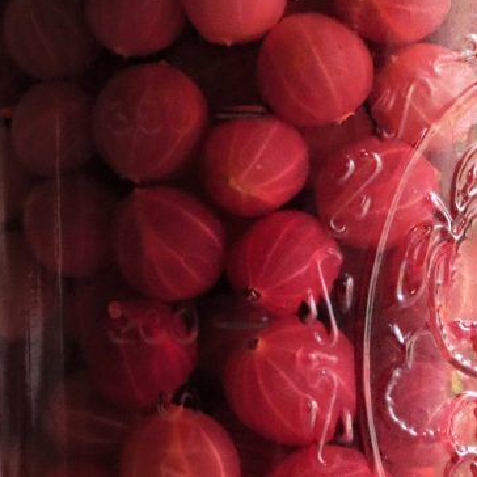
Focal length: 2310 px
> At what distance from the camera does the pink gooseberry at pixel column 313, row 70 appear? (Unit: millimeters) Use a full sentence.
From the viewpoint of this photo, the pink gooseberry at pixel column 313, row 70 is 265 mm away.
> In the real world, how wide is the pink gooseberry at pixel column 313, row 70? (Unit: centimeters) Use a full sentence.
The span of the pink gooseberry at pixel column 313, row 70 from edge to edge is 1.3 cm.
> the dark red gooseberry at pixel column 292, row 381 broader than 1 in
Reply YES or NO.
NO
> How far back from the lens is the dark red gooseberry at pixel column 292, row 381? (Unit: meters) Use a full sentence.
The camera sees the dark red gooseberry at pixel column 292, row 381 at a depth of 0.266 m.
